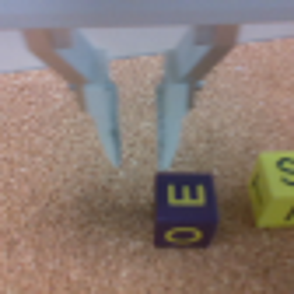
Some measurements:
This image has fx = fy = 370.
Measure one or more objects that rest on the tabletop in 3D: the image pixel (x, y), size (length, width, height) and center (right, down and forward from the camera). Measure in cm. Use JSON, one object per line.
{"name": "purple letter cube", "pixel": [187, 211], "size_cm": [3.5, 3.4, 3.5], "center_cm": [2.2, 4.0, 22.8]}

